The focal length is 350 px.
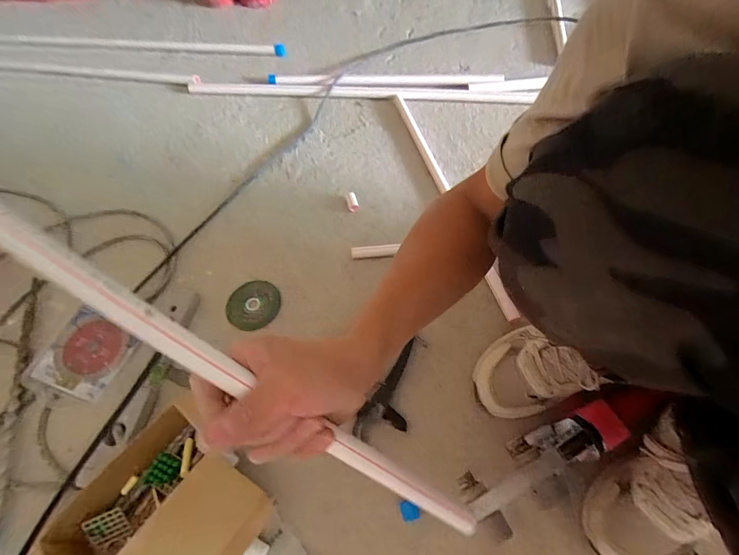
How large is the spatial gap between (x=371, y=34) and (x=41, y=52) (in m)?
0.94

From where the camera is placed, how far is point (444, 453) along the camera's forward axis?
486 millimetres

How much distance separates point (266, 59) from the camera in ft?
3.25

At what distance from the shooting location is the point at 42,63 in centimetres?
98.6

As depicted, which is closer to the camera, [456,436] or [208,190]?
[456,436]

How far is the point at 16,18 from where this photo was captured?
1075 mm

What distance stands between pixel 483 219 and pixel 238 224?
20.39 inches

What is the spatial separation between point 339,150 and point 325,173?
0.07 meters

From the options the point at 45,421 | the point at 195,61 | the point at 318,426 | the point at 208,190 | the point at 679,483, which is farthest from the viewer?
the point at 195,61

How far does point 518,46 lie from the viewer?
0.95 m

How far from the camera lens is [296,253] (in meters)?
0.67

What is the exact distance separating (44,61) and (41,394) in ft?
3.23

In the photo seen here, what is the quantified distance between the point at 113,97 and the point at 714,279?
125.4 centimetres

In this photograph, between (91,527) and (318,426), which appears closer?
(318,426)

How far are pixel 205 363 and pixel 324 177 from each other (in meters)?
0.59

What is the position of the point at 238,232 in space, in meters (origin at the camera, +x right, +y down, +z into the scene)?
(-0.259, -0.089, 0.693)

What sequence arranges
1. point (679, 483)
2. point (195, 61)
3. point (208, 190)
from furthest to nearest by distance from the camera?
point (195, 61), point (208, 190), point (679, 483)

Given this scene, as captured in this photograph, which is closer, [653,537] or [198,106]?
[653,537]

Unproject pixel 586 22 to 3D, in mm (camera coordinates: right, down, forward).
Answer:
(133, -156, 209)

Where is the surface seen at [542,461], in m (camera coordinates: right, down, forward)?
(0.197, 0.210, 0.400)

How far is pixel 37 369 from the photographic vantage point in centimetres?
56.8

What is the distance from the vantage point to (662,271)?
0.390 ft

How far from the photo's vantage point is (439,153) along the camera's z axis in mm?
781
